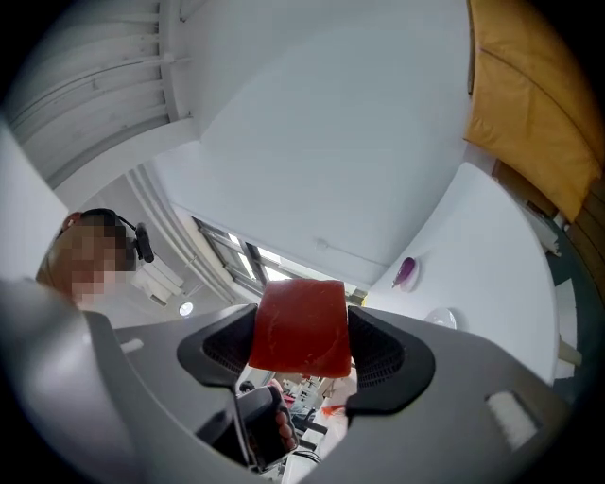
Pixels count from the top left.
Question: Can you see whether the spot at pixel <238, 214> or the spot at pixel <190, 272> is farther from the camera?
Answer: the spot at pixel <190, 272>

Question: Can you see whether the spot at pixel <182, 256> or the spot at pixel <240, 269> is farther from the camera?
Answer: the spot at pixel <240, 269>

Question: Can you see whether the spot at pixel <310, 228> or the spot at pixel <296, 146> is farther from the camera?
Answer: the spot at pixel <310, 228>

Question: How far is the spot at pixel <240, 269> located from the spot at pixel <303, 216>? Spell it out.
Answer: three hundred forty-six centimetres

Question: Give an estimate of the distance between the spot at pixel <238, 214> and the spot at pixel <182, 256>. Spell it out.
Answer: two hundred ninety centimetres

